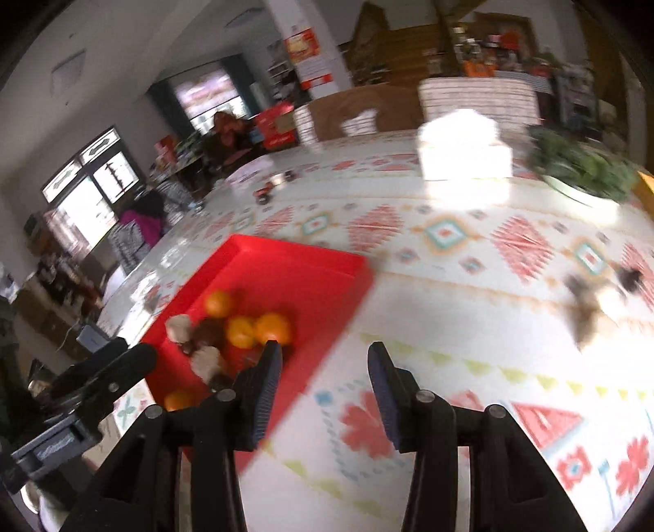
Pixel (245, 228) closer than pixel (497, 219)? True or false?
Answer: False.
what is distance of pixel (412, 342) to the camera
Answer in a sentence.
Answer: Along the camera's viewing axis, pixel (412, 342) is 19.0 centimetres out.
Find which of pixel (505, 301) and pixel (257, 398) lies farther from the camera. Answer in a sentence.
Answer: Between pixel (505, 301) and pixel (257, 398), the more distant from the lens is pixel (505, 301).
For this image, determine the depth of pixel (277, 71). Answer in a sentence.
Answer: Pixel (277, 71) sits 454.3 centimetres from the camera.
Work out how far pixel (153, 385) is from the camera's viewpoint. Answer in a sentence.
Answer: From the viewpoint of this photo, pixel (153, 385) is 22.7 centimetres away.
